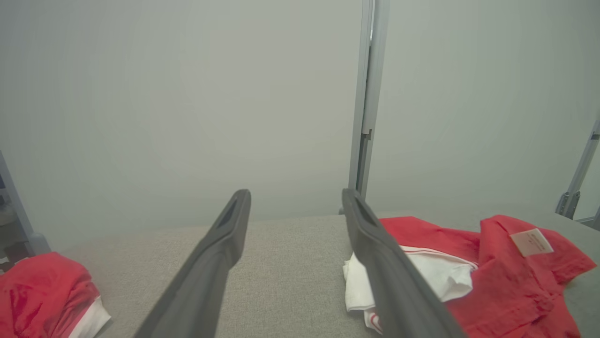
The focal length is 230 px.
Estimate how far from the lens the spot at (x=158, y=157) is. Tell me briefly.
It's about 60.8 cm away.

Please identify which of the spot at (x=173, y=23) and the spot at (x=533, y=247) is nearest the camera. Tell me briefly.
Going with the spot at (x=533, y=247).

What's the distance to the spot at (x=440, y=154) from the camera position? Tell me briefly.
Roughly 76.5 cm from the viewpoint.

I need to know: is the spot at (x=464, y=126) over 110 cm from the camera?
No.

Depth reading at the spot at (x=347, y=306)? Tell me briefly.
Depth: 23.9 cm.

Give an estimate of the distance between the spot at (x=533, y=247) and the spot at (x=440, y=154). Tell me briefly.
Around 61.0 cm, point to point.

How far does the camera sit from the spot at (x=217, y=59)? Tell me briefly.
It's 56.4 cm away.

